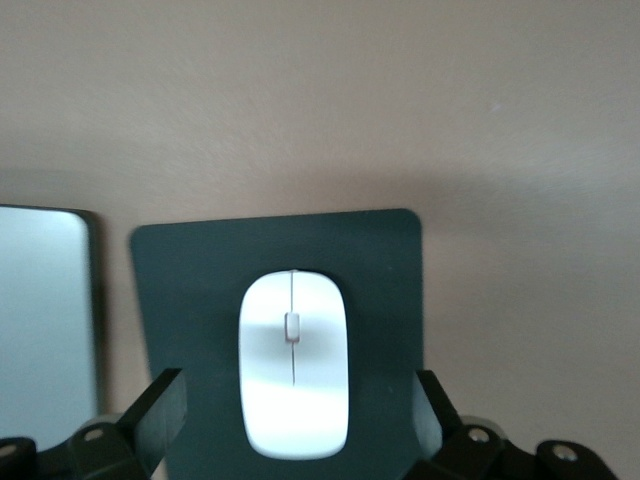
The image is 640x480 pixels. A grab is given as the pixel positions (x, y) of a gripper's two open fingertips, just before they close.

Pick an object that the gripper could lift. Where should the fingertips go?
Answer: [[226, 367], [366, 366]]

